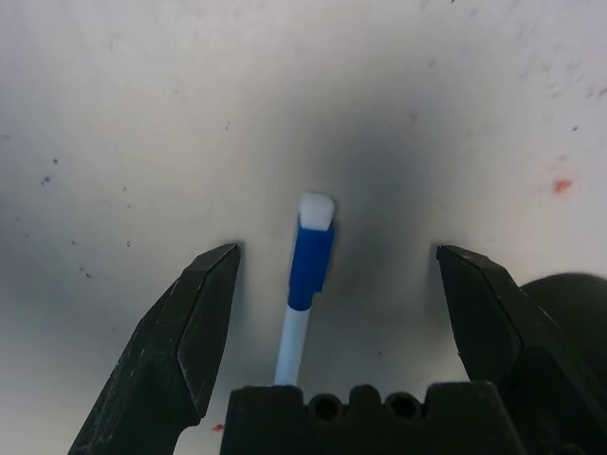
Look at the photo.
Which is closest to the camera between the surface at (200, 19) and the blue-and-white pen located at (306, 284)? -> the surface at (200, 19)
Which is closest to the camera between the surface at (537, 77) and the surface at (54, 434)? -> the surface at (537, 77)
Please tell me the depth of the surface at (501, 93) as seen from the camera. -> 104 millimetres
